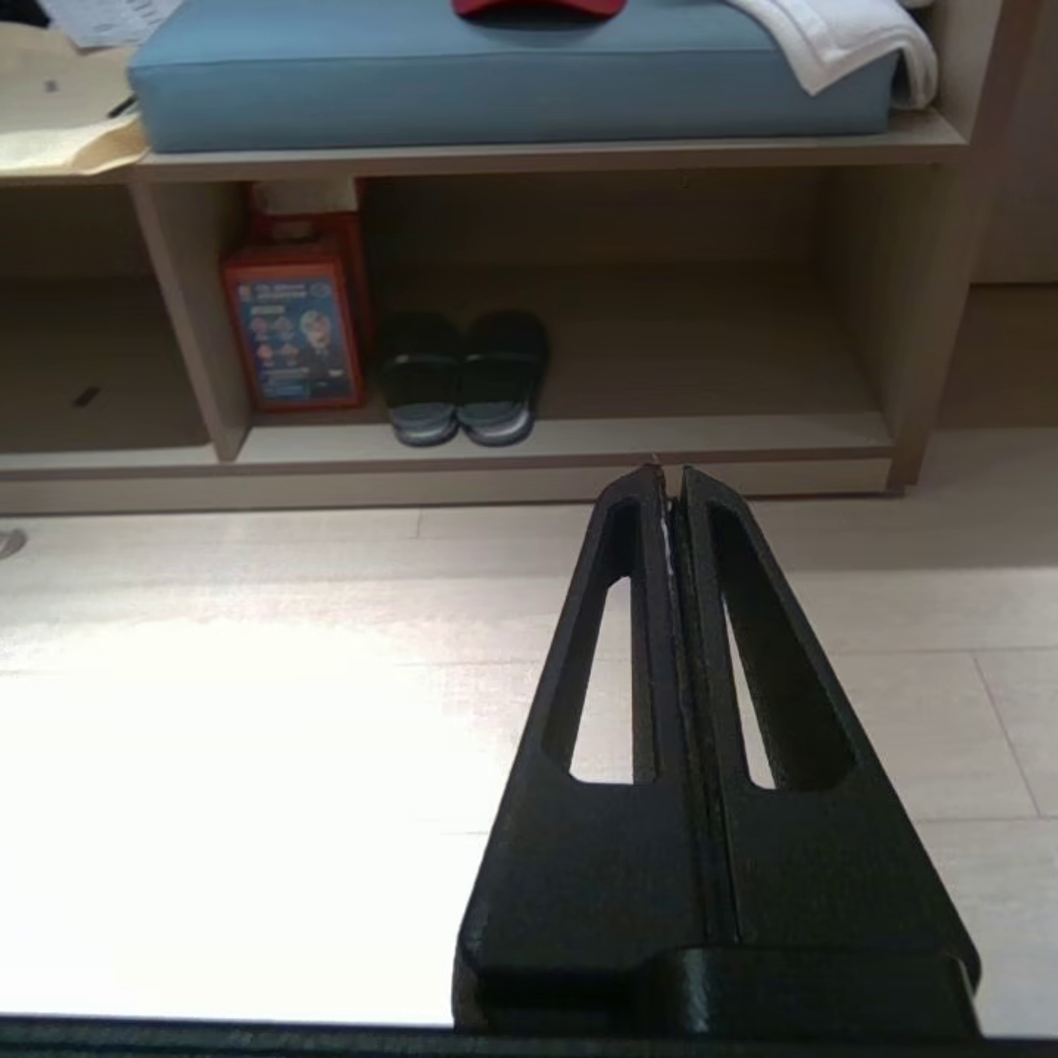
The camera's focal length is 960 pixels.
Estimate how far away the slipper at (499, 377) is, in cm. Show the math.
Real size ≈ 10.0 cm
Endpoints: (461, 372), (540, 384)
Apparent size = √((540 - 461)² + (384 - 372)²) = 80 px
Depth = focal length × real size / apparent size = 960 × 10.0 / 80 = 120.0 cm
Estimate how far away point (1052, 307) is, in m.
1.508
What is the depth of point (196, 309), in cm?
102.0
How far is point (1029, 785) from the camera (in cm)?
87.1
